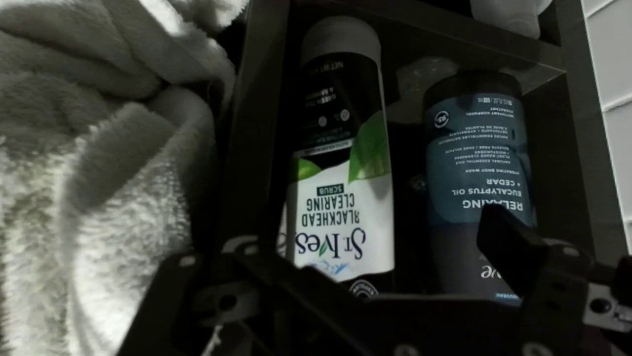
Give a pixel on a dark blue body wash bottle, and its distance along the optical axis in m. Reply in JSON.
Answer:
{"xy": [478, 158], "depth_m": 0.215}

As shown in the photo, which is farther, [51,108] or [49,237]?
[51,108]

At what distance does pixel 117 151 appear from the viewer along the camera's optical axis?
0.129m

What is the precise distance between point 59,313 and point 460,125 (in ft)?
0.714

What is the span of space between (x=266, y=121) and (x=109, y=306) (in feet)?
0.304

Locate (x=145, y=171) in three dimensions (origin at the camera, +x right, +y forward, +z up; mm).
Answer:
(-58, 124, 2)

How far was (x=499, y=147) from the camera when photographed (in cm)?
21.5

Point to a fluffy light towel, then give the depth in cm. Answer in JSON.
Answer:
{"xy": [108, 198], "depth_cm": 11.8}

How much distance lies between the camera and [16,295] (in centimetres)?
11.2

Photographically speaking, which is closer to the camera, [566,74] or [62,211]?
[62,211]

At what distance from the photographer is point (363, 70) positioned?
186 mm

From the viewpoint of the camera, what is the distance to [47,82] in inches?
5.99

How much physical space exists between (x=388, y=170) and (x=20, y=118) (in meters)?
0.153

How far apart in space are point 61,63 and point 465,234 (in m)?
0.222

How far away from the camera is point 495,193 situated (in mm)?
207

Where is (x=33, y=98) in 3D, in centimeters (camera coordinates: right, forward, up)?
(-11.5, 14.7, 3.2)

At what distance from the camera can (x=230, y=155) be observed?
6.04 inches

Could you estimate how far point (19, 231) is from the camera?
11.1 centimetres

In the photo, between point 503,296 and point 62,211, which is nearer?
point 62,211
